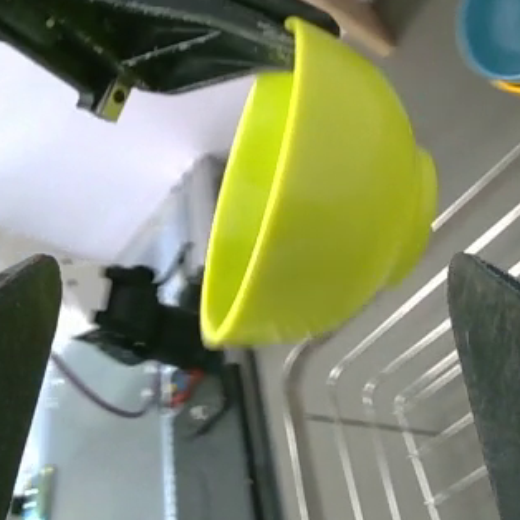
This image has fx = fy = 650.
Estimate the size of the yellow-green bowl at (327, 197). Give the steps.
Physical size ~ 8.7 cm
Edge pixels: (292, 340), (363, 59)
Size in the image = sqrt((363 - 292)**2 + (340 - 59)**2) = 290 px
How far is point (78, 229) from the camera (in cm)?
99.9
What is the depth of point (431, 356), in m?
0.467
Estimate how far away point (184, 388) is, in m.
0.706
